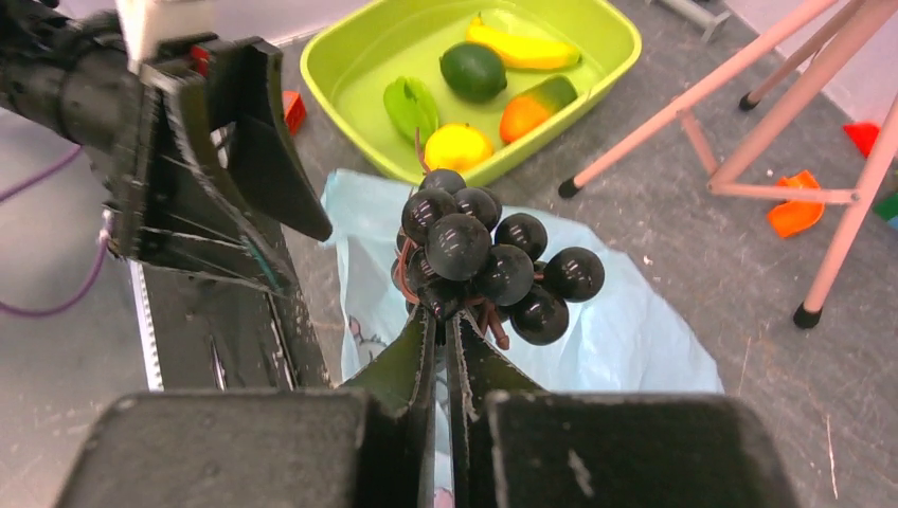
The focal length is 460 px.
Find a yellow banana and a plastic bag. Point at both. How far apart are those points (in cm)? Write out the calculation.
Yellow banana: at (534, 53), depth ≈ 58.3 cm
Plastic bag: at (628, 349), depth ≈ 31.2 cm
Offset across the image ≈ 32.4 cm
Depth offset = 58.3 − 31.2 = 27.1 cm
Total distance = √(offset across the image² + depth offset²) = √(32.4² + 27.1²) = 42.2 cm
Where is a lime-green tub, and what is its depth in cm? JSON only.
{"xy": [384, 44], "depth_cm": 59.9}
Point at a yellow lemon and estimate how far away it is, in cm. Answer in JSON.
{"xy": [460, 147], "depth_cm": 47.8}
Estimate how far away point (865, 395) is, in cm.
42.5
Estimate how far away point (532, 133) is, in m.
0.465
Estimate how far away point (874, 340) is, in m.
0.448
